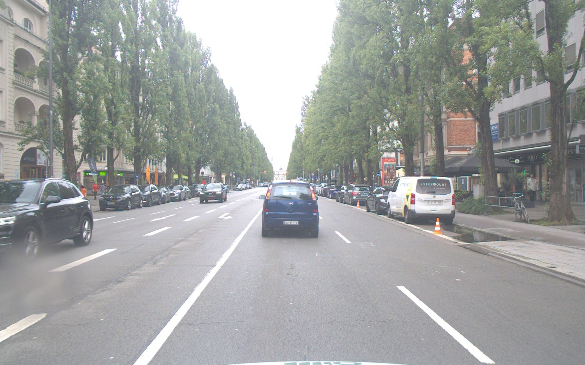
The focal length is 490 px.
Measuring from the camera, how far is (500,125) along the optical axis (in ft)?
127

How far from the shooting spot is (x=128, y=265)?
9.09 m

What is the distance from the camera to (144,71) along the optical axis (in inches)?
2134

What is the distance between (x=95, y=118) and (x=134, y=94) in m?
17.5

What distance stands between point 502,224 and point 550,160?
334 centimetres

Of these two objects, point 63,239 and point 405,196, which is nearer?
point 63,239

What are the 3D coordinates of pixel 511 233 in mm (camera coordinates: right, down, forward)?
(6717, 1621, 15405)

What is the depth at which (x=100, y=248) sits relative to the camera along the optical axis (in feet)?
38.9

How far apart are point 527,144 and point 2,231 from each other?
34.0 metres

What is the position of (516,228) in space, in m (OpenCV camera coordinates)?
(7.42, 1.59, 16.65)

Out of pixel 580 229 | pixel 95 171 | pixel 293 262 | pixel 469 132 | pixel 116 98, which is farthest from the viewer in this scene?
pixel 95 171

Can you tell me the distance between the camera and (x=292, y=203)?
1349 cm

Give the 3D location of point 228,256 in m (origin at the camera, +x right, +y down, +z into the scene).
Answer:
(-1.45, 1.54, 10.34)

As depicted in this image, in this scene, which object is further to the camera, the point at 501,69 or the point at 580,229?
the point at 501,69

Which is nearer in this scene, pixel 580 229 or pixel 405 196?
pixel 580 229

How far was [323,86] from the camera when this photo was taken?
58.9 m

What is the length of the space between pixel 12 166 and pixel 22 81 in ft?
23.5

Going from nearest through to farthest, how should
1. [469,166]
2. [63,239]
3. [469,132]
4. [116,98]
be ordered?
[63,239]
[469,166]
[116,98]
[469,132]

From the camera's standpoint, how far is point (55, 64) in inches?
1422

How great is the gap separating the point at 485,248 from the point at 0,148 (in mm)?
39367

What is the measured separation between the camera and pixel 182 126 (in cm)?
7044

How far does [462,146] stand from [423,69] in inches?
1009

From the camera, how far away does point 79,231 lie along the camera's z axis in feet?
38.7
